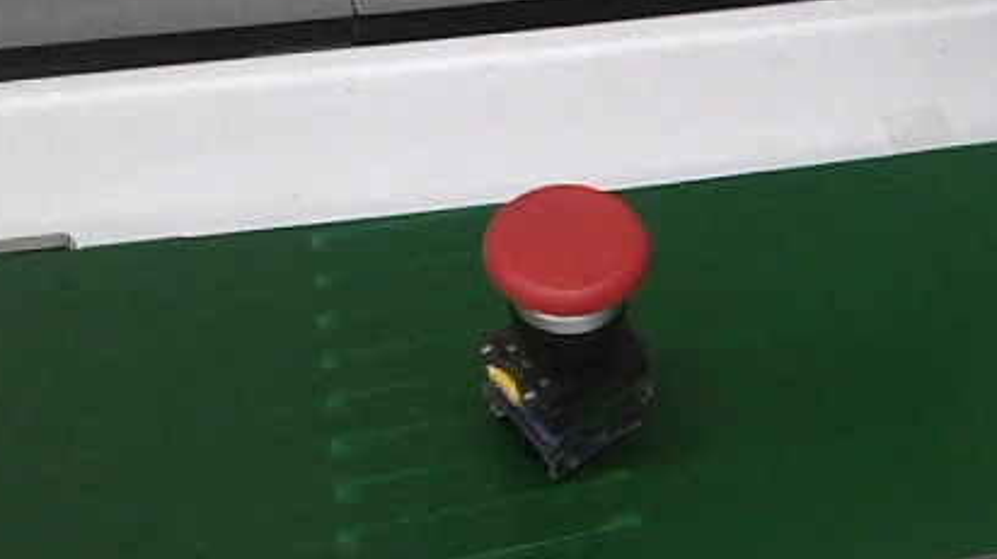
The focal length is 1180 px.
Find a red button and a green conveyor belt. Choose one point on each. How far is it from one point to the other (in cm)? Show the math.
Red button: pixel (565, 248), depth ~ 27.5 cm
Green conveyor belt: pixel (163, 465), depth ~ 32.1 cm
Difference across the image ~ 12.2 cm
Depth difference = 32.1 - 27.5 = 4.6 cm
Total distance = sqrt(difference across the image**2 + depth difference**2) = sqrt(12.2**2 + 4.6**2) = 13.0 cm
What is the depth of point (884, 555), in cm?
31.5
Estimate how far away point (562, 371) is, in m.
0.30
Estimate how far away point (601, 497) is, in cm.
32.1
